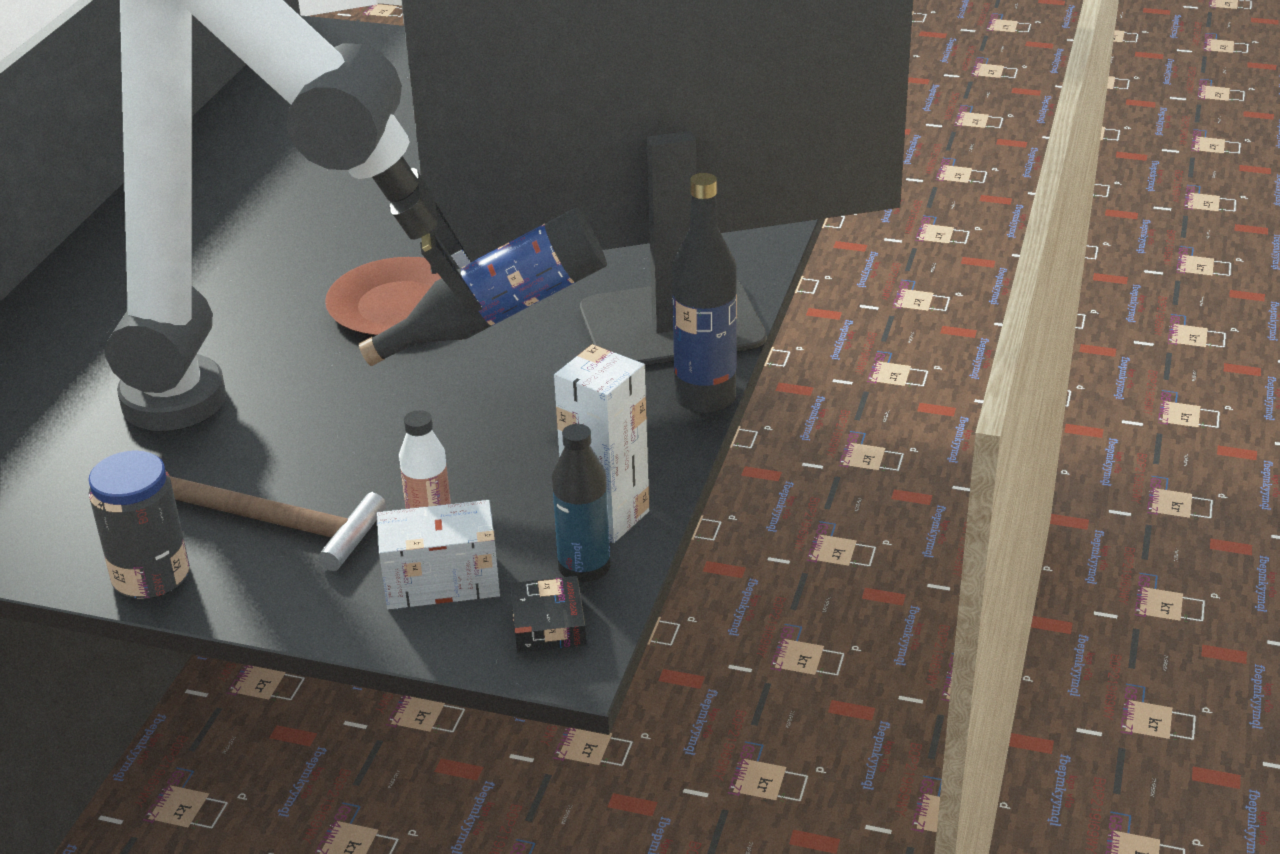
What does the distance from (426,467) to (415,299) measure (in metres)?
0.521

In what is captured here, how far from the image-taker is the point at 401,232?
2.658 metres

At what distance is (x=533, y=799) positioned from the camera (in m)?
2.950

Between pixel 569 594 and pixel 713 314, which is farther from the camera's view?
pixel 713 314

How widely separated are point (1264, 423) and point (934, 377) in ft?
2.133

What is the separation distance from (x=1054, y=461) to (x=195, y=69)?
1542 mm

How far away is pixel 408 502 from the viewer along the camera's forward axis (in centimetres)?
207.5

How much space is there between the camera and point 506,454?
7.322 ft

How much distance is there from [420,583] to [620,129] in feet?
2.044

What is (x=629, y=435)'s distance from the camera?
2.041m

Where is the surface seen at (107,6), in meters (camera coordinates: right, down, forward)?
(-0.762, -0.602, 2.687)

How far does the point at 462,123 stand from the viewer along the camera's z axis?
86.99 inches

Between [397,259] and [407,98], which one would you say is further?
[407,98]

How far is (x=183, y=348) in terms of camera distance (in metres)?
2.231

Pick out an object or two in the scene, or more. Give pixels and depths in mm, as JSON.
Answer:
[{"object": "jar", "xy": [138, 524], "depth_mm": 1974}, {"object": "monitor", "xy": [654, 122], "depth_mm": 2266}]

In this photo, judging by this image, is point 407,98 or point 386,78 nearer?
point 386,78

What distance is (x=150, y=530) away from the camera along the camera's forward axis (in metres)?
1.985

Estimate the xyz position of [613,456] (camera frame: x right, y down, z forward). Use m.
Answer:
(-0.029, 0.032, 2.027)
